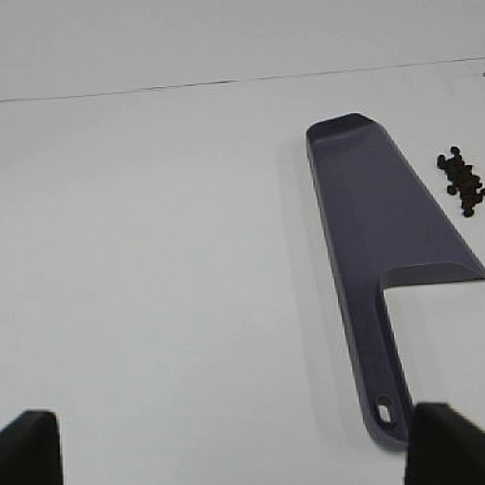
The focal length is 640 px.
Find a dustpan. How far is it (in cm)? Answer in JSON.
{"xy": [390, 247], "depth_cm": 49.4}
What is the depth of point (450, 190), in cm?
53.3
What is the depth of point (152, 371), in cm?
42.9
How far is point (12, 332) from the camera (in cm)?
45.6
